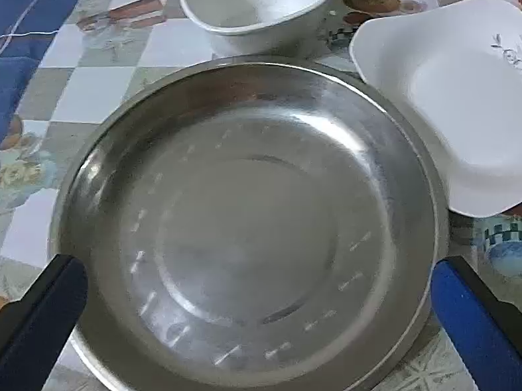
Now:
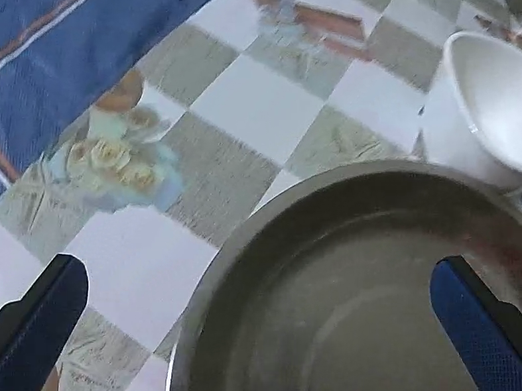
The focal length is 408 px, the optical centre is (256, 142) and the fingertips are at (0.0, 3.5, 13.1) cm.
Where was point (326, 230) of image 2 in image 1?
[129, 153]
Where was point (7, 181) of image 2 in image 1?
out of view
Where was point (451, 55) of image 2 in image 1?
out of view
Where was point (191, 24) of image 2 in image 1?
[41, 68]
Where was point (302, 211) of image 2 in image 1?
[102, 150]
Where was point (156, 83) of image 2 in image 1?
[29, 116]
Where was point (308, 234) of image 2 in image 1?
[122, 158]
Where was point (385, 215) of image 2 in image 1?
[176, 118]
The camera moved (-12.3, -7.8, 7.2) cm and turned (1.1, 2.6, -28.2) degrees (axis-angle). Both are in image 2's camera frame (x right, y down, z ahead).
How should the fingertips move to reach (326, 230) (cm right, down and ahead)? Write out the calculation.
Match in image 1: (129, 153)
Lens distortion: small
Without the rotation = (129, 153) rotated by (-1.1, -2.6, 28.2) degrees = (117, 94)
Parallax in x = 117 − 326 = -209 px
Pixels from centre = 117 − 256 = -139 px
Depth = (focal length × move right − pixels from centre × move ahead) / parallax = (408 × (-12.3) − (-139) × 7.2) / (-209) = (-5018.4 − (-1000.8)) / (-209) = -4017.6 / (-209) = 19.2 cm
Right of the camera ≈ 3.3 cm
Down from the camera ≈ 4.3 cm
Offset = (right, down, depth) − fingertips = (3.3, 4.3, 19.2) − (0.0, 3.5, 13.1) = (3.3, 0.8, 6.1) cm
Between the fingers? no
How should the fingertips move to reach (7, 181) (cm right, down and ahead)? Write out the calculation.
Match in image 1: out of view, so can't triangulate
Estimated depth ≈ 19.4 cm
Right of the camera ≈ -13.7 cm
Down from the camera ≈ 2.2 cm
Offset = (right, down, depth) − fingertips = (-13.7, 2.2, 19.4) − (0.0, 3.5, 13.1) = (-13.7, -1.3, 6.3) cm
Between the fingers? no
